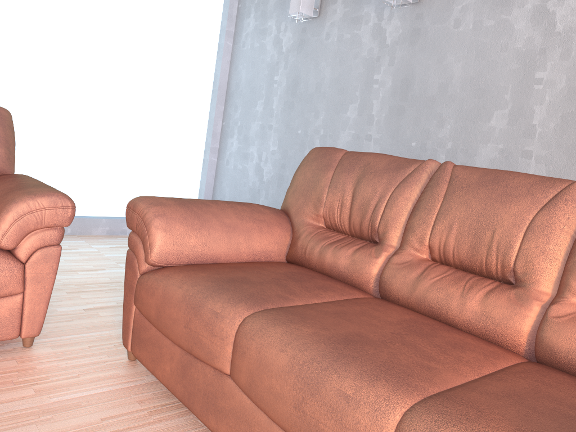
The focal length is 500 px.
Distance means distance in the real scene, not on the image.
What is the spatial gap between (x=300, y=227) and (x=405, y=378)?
1129mm

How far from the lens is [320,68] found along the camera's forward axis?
367 cm

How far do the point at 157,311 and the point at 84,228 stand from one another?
8.46 feet

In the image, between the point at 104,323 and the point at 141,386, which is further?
the point at 104,323

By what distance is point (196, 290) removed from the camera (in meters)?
1.60

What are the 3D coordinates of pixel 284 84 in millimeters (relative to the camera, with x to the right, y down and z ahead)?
(-25, -1044, 3967)

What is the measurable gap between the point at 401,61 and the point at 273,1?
1505mm

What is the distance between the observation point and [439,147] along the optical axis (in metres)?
2.91

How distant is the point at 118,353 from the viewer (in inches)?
79.8

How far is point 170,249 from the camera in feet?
5.99

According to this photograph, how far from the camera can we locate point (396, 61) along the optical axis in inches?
124

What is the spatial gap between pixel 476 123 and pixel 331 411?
6.93 ft

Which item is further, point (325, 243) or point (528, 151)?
point (528, 151)

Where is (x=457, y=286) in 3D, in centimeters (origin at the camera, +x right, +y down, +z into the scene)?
(53, 22, 157)

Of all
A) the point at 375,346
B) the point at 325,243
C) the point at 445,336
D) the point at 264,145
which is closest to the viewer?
the point at 375,346

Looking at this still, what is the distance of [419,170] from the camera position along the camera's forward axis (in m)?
1.91

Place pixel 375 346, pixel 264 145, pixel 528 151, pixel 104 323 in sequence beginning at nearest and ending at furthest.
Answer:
pixel 375 346, pixel 104 323, pixel 528 151, pixel 264 145

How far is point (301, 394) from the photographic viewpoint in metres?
1.17

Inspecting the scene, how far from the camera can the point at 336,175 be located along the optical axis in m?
2.14

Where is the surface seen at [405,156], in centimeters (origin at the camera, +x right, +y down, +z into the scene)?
(73, -37, 309)

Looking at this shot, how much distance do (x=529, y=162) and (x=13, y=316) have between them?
2.43 m

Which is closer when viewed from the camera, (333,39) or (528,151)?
(528,151)

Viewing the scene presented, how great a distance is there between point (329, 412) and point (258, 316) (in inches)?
15.1
